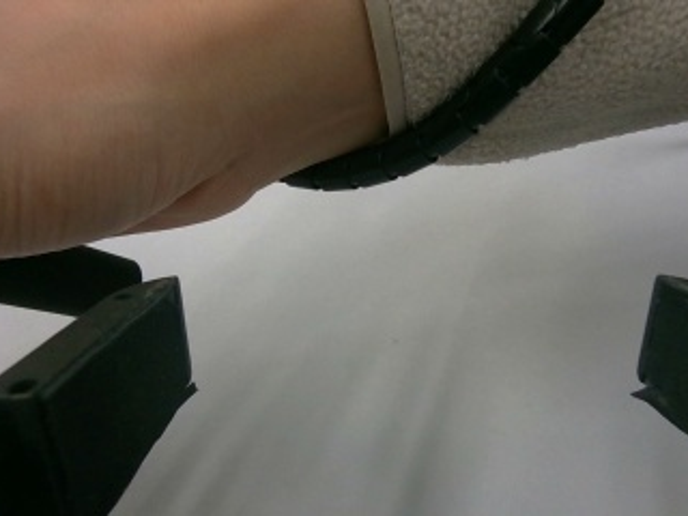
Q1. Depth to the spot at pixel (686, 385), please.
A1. 7.8 centimeters

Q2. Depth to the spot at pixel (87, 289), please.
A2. 15.8 centimeters

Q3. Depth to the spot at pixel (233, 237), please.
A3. 29.7 centimeters

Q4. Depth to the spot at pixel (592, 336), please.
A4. 21.6 centimeters

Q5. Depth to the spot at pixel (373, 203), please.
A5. 30.7 centimeters

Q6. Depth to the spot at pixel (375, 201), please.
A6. 30.9 centimeters

